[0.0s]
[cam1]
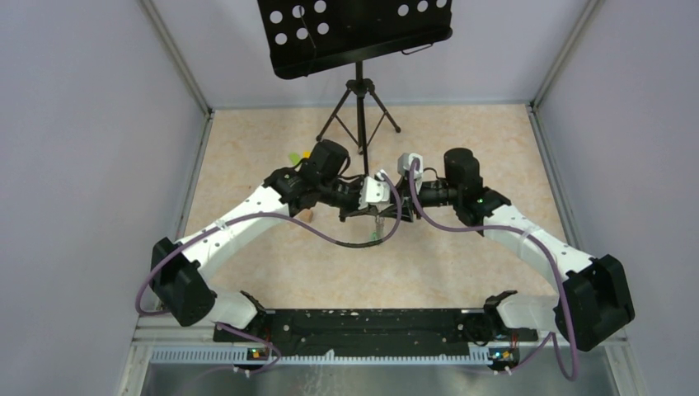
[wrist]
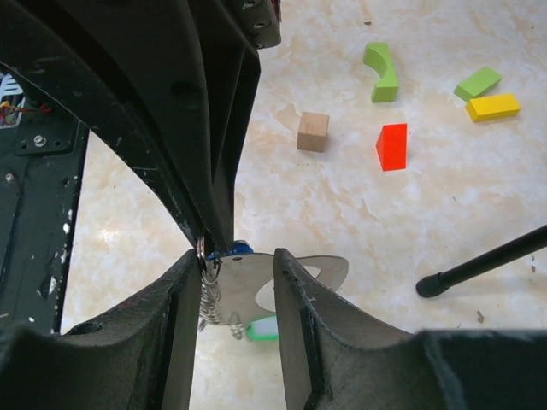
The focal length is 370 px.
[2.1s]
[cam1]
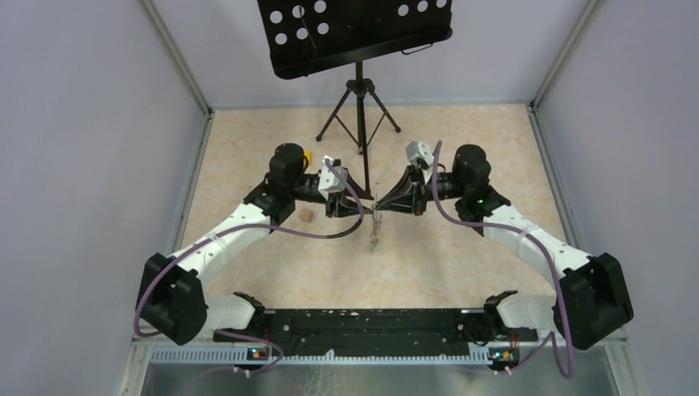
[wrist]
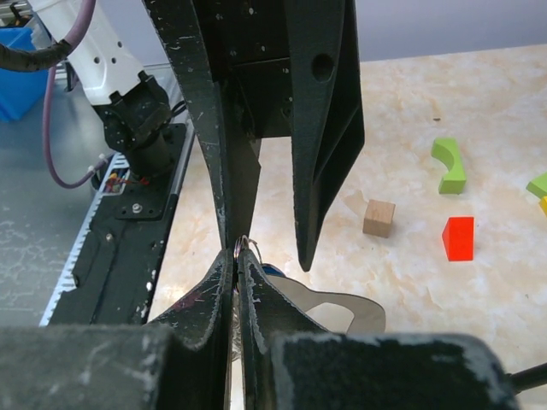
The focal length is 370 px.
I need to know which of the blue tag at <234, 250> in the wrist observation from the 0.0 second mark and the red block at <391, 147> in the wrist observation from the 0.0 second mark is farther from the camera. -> The red block.
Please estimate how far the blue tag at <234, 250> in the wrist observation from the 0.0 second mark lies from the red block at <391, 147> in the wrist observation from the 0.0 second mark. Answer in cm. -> 29.4 centimeters.
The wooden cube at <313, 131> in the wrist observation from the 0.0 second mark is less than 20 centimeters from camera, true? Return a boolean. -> False
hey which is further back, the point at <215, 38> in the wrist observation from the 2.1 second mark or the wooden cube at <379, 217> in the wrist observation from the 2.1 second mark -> The wooden cube at <379, 217> in the wrist observation from the 2.1 second mark.
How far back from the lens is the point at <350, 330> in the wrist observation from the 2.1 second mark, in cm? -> 37.4 centimeters.
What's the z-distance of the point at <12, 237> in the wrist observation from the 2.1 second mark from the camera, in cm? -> 50.2 centimeters.
